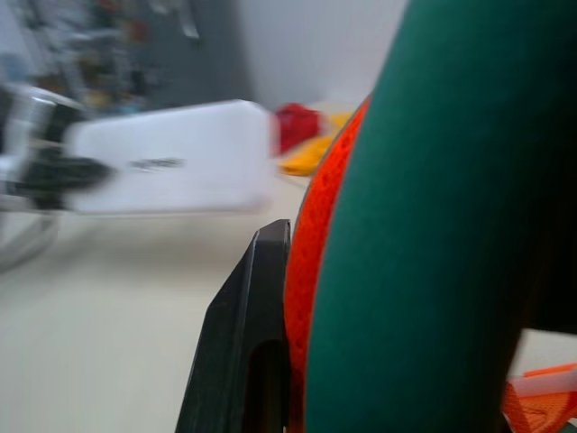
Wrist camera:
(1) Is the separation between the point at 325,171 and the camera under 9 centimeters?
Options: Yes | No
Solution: Yes
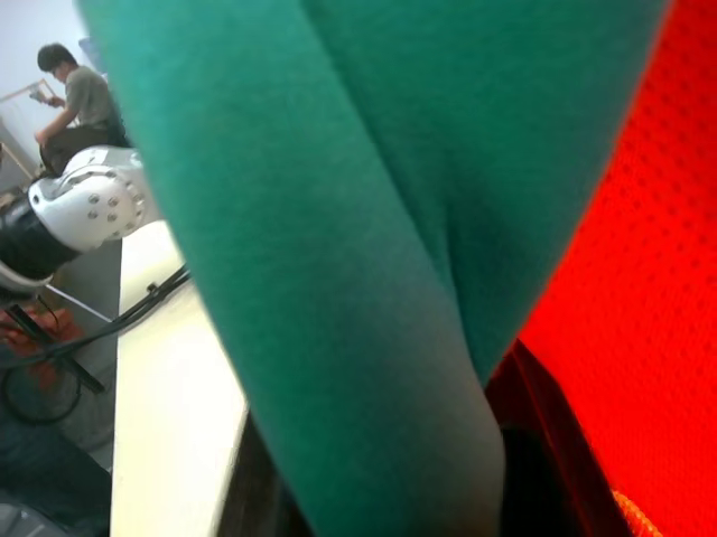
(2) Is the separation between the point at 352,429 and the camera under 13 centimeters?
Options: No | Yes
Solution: Yes
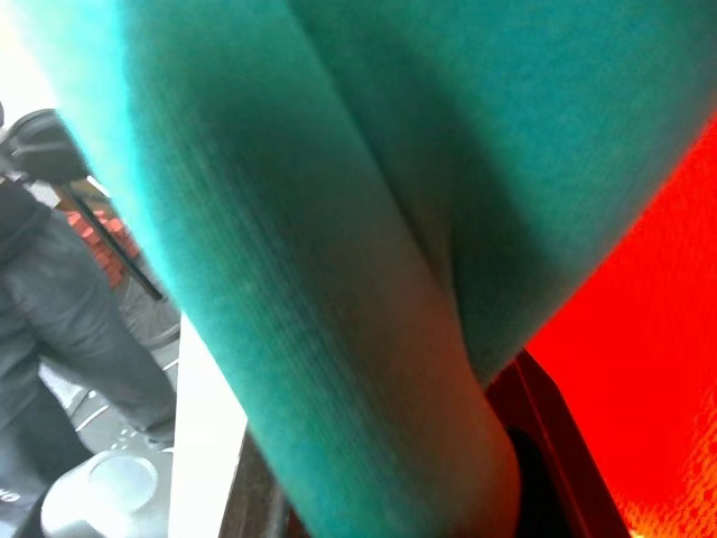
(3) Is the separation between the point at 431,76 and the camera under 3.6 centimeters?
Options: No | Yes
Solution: No
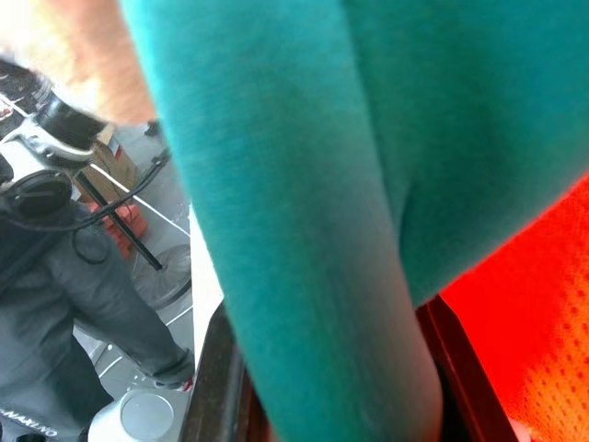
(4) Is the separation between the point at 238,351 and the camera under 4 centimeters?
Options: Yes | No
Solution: No
